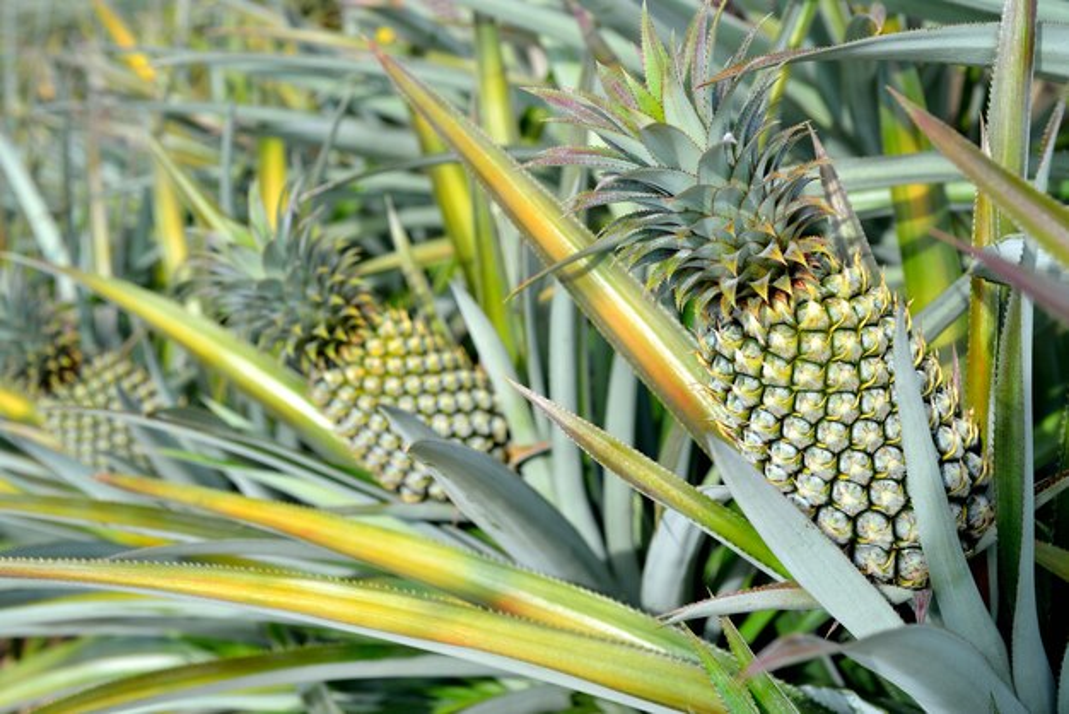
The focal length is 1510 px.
Operator: What's the distance to the pineapple at pixel (772,298) from the camera position (cm)? Round it. Spell it out.
Robot: Seventy-five centimetres
Operator: How far is the pineapple at pixel (772,298) located from the pineapple crown at pixel (287,292) (cm)? Round it. Spell it out.
Robot: Forty centimetres
Operator: Tell me how far into the scene the pineapple crown at pixel (287,292) sits, measured from the camera. In cm, please. Round it. Spell it out.
Robot: One hundred three centimetres
Operator: please estimate depth for the spiky pineapple leaf at pixel (429,562)
In cm, please. Round it. Spell it out.
Robot: Ninety-two centimetres
Operator: Which of these two is the bigger thing: the pineapple at pixel (772,298), the pineapple crown at pixel (287,292)?
Robot: The pineapple
